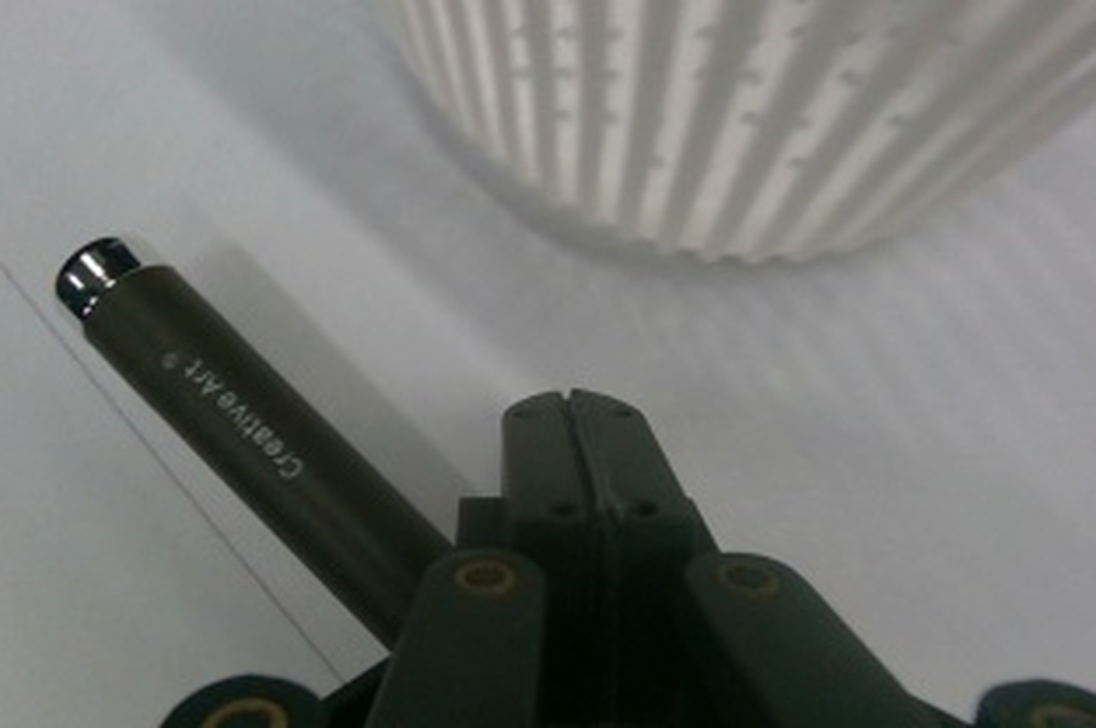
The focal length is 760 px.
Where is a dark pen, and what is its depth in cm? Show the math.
Location: (229, 397)
Endpoints: (214, 468), (293, 389)
Span in pixels = sqrt((293 - 214)^2 + (468 - 389)^2) = 112 px
True span ≈ 1.7 cm
Depth = focal length * true span / span in pixels = 760 * 1.7 / 112 = 11.5 cm
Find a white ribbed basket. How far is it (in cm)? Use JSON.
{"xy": [737, 120], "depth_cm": 8.0}
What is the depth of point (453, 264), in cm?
13.8
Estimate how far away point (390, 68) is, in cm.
14.5
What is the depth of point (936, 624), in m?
0.12
